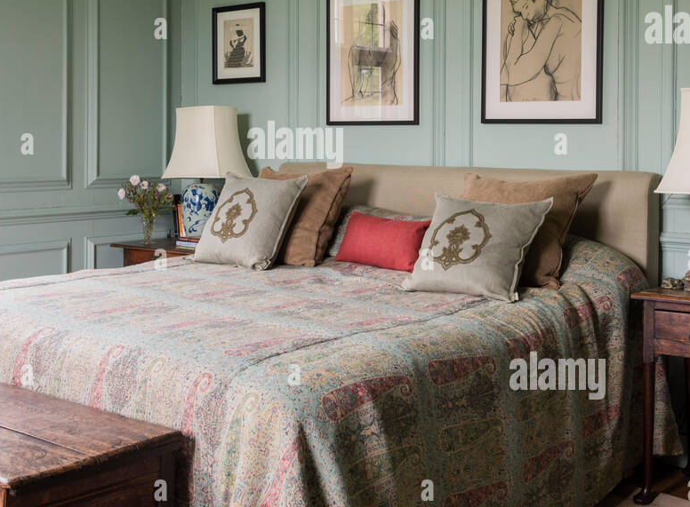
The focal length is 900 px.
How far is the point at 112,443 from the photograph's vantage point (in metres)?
1.96

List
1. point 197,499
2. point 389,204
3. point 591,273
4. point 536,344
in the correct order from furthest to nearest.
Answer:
1. point 389,204
2. point 591,273
3. point 536,344
4. point 197,499

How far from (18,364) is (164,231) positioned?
2.71 m

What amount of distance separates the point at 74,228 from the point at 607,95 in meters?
2.75

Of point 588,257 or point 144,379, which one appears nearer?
point 144,379

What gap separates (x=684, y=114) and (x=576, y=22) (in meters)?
0.78

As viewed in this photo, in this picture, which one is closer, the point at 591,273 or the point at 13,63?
the point at 591,273

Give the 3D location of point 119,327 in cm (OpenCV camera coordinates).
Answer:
(-63, 21, 249)

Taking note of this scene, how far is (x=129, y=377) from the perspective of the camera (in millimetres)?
2244

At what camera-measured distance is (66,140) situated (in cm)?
461

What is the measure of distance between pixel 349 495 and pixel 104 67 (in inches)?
136

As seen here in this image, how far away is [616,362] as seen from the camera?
313 cm

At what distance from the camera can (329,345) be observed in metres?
2.31

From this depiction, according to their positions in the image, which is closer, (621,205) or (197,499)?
(197,499)

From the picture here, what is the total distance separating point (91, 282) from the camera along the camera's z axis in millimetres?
3190

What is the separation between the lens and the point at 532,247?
322 centimetres

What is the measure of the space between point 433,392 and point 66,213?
2.94 meters

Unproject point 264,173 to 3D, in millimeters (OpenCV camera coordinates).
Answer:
(-387, -384, 4273)

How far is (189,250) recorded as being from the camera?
14.5 feet

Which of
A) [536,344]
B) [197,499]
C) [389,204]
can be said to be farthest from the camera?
[389,204]

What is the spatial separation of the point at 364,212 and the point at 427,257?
0.76 m

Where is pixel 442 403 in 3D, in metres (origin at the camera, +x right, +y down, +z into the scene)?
(0.24, 0.38, 2.32)

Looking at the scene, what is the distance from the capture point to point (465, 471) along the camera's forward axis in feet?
7.77
